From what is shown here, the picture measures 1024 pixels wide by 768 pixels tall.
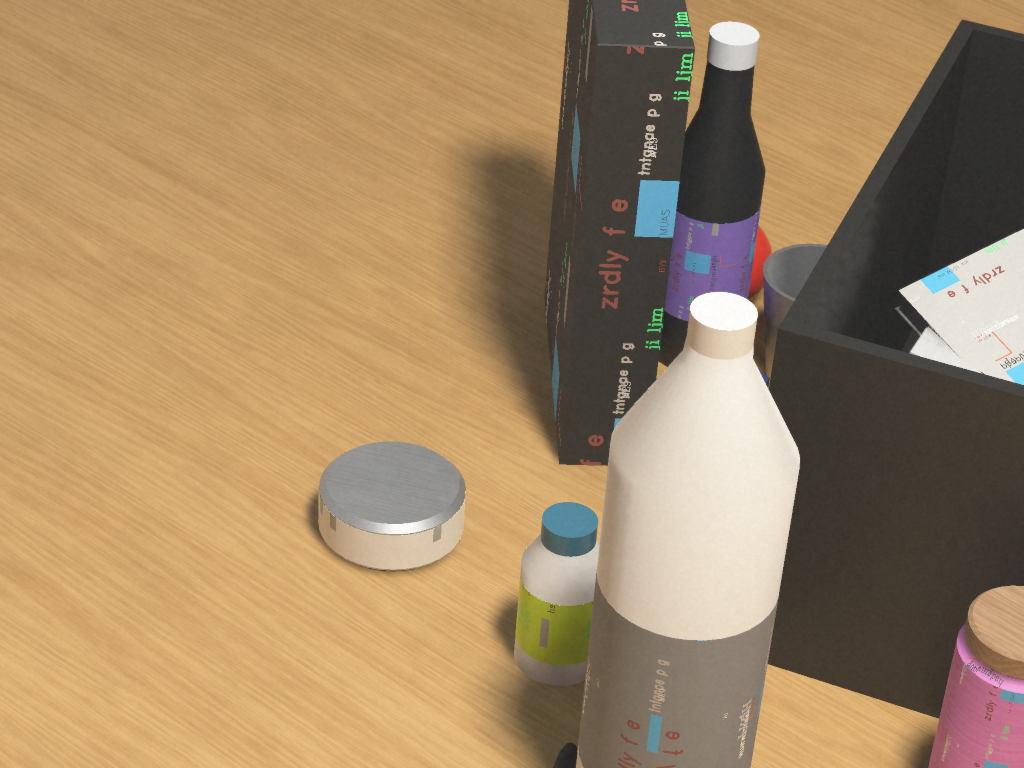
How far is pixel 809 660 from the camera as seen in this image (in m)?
1.355

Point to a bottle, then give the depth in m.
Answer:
(716, 186), 1.507 m

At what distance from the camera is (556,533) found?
4.253ft

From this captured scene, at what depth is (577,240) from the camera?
1.419 meters

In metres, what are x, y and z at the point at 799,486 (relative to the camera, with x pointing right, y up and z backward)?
(0.151, -0.054, -1.294)

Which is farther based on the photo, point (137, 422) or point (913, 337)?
point (913, 337)

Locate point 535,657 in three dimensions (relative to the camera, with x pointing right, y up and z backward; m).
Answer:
(0.013, -0.148, -1.337)

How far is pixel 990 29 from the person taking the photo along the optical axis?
1.526 metres

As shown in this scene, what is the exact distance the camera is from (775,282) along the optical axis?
157.6cm

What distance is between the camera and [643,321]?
1442mm

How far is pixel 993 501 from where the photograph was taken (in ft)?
4.103

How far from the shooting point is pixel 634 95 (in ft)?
4.437

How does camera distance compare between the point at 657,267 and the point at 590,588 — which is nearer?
the point at 590,588

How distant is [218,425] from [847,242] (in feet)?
1.388

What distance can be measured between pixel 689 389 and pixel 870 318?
1.258 ft

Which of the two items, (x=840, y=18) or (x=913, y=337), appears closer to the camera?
(x=913, y=337)

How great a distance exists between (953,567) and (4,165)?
0.789 metres

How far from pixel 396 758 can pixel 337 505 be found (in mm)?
174
